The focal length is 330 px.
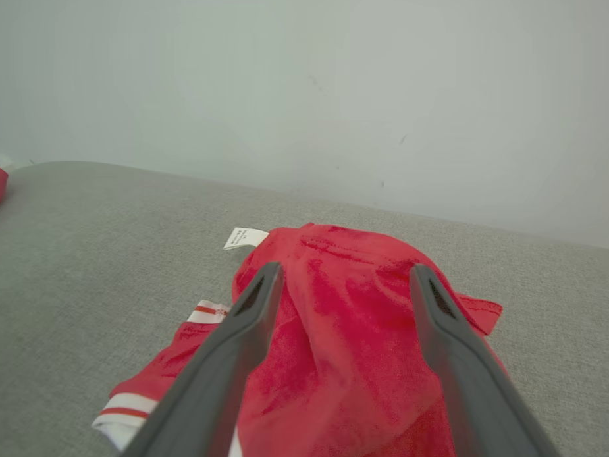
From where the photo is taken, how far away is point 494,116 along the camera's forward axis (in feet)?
1.535

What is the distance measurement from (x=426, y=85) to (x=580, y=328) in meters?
0.403

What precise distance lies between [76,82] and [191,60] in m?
0.320

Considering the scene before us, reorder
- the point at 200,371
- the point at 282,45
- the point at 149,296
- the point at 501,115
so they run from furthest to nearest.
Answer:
the point at 282,45 > the point at 501,115 > the point at 149,296 > the point at 200,371

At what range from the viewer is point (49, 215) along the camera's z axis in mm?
372

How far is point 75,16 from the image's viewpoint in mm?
660

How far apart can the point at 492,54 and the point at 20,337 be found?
0.588m

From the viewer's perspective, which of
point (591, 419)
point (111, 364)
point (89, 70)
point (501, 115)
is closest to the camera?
point (591, 419)

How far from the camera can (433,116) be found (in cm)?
50.5

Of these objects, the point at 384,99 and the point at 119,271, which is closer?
the point at 119,271

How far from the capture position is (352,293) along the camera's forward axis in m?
0.148

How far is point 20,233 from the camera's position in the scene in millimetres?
346

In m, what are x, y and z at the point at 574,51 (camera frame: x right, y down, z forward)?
(0.362, -0.240, 0.383)

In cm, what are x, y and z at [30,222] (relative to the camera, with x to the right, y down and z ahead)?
(-27.9, -0.6, 36.0)

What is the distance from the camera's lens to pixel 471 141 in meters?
0.503

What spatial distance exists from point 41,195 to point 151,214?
0.168 metres

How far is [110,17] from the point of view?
0.630m

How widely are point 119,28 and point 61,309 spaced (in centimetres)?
60.4

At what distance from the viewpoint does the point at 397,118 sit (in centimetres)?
52.9

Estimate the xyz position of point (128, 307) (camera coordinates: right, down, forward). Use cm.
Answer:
(-12.6, 5.6, 24.9)

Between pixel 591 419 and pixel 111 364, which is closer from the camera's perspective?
pixel 591 419

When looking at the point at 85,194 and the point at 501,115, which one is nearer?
the point at 85,194

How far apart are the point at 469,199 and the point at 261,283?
560mm
